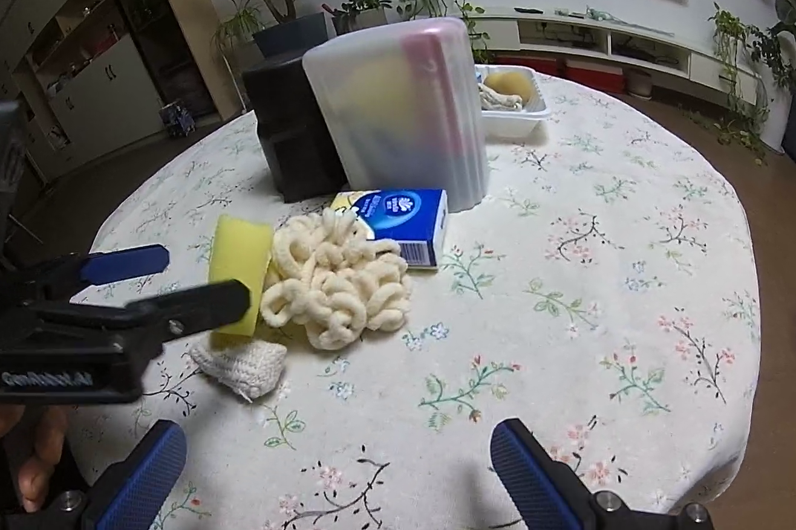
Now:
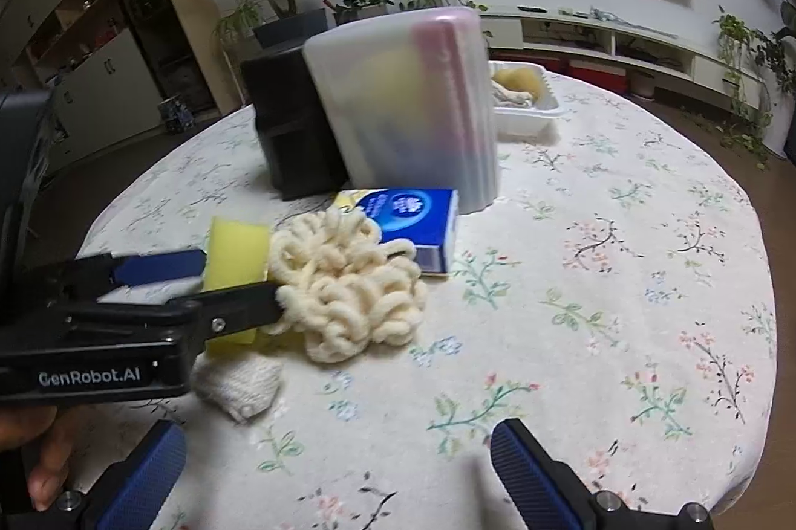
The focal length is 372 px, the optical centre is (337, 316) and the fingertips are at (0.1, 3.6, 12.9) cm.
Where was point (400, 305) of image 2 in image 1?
[394, 295]
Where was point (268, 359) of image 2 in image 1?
[273, 346]
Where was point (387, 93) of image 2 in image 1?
[379, 102]
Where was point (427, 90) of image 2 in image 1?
[417, 98]
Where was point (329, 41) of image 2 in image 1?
[325, 53]
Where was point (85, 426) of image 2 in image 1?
[100, 414]
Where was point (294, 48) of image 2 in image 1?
[294, 59]
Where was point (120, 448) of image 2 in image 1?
[134, 432]
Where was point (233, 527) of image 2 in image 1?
[242, 498]
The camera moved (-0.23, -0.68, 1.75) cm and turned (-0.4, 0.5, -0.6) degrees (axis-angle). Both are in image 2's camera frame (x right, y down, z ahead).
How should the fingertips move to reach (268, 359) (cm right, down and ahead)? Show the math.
Match in image 1: (273, 346)
Lens distortion: too large to triangulate
Estimated depth ≈ 15.9 cm
Right of the camera = (x - centre x) * depth / focal length = (268 - 337) * 15.9 / 372 = -2.9 cm
Down from the camera = (y - centre y) * depth / focal length = (359 - 316) * 15.9 / 372 = 1.8 cm
From the fingertips = (right, down, depth) - fingertips = (-2.9, 1.8, 15.9) - (0.1, 3.6, 12.9) = (-3.0, -1.8, 3.0) cm
Between the fingers? no
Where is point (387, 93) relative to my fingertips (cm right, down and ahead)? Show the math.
Match in image 1: (379, 102)
Lens distortion: too large to triangulate
Estimated depth ≈ 17.6 cm
Right of the camera ≈ 2.8 cm
Down from the camera ≈ -12.2 cm
From the fingertips = (right, down, depth) - fingertips = (2.8, -12.2, 17.6) - (0.1, 3.6, 12.9) = (2.7, -15.8, 4.7) cm
Between the fingers? no
